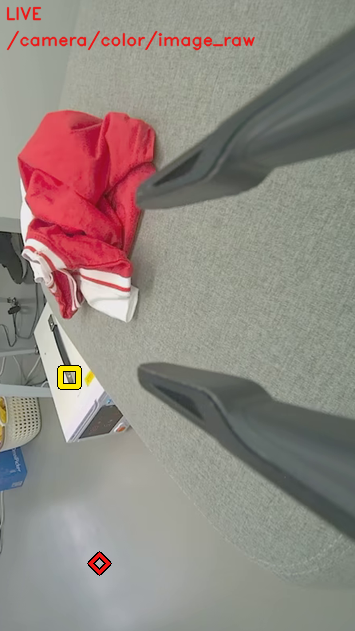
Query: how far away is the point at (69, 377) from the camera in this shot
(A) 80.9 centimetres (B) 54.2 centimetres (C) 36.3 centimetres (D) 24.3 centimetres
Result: (A) 80.9 centimetres
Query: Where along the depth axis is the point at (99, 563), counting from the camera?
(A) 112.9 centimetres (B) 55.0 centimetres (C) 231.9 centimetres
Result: (A) 112.9 centimetres
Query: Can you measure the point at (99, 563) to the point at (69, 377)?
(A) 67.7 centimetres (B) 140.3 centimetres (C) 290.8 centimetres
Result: (A) 67.7 centimetres
